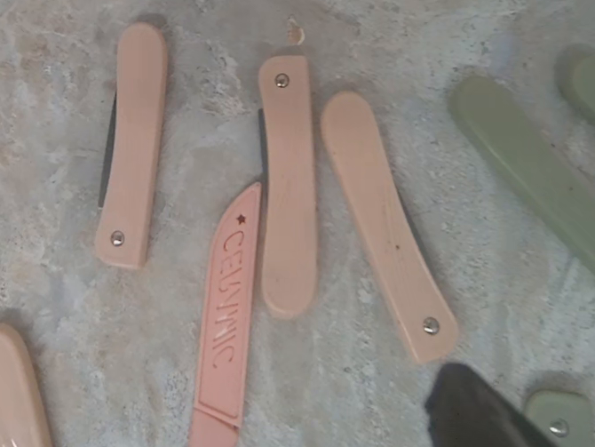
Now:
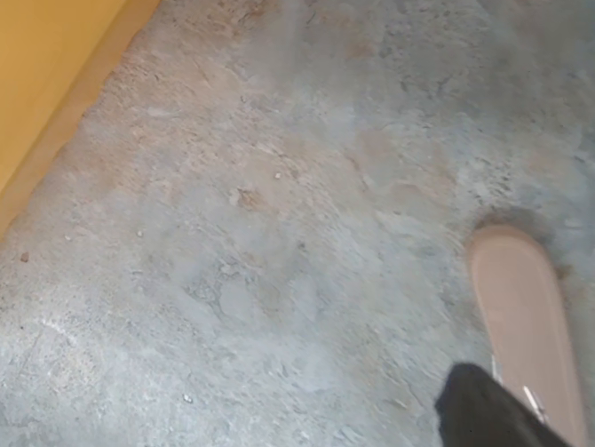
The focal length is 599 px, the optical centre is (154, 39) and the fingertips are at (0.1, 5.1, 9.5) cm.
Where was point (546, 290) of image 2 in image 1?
[19, 366]
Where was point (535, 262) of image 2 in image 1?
[10, 347]
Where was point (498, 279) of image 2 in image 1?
out of view
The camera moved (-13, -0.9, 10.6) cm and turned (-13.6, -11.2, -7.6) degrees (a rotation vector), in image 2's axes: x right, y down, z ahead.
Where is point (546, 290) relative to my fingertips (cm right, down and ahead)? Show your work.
In image 1: (19, 366)
Lens distortion: small
With the camera's turn undone = (19, 366) rotated by (13.6, 11.2, 7.6) degrees = (117, 183)
Parallax in x = 117 - 546 = -429 px
Pixels from centre = 117 - 154 = -37 px
Depth = (focal length * move right - pixels from centre * move ahead) / parallax = (599 * (-13) - (-37) * 10.6) / (-429) = (-7787 - (-392.2)) / (-429) = -7394.8 / (-429) = 17.2 cm
Right of the camera: about 11.3 cm
Down from the camera: about 6.7 cm
From the fingertips = (right, down, depth) - fingertips = (11.3, 6.7, 17.2) - (0.1, 5.1, 9.5) = (11.2, 1.6, 7.7) cm
Would the fingertips close on that exact spot? no
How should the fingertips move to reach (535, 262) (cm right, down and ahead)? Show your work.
In image 1: (10, 347)
Lens distortion: small
With the camera's turn undone = (10, 347) rotated by (13.6, 11.2, 7.6) degrees = (111, 166)
Parallax in x = 111 - 535 = -424 px
Pixels from centre = 111 - 154 = -43 px
Depth = (focal length * move right - pixels from centre * move ahead) / parallax = (599 * (-13) - (-43) * 10.6) / (-424) = (-7787 - (-455.8)) / (-424) = -7331.2 / (-424) = 17.3 cm
Right of the camera: about 11.1 cm
Down from the camera: about 6.0 cm
From the fingertips = (right, down, depth) - fingertips = (11.1, 6.0, 17.3) - (0.1, 5.1, 9.5) = (11.0, 0.9, 7.8) cm
Would the fingertips close on that exact spot? no
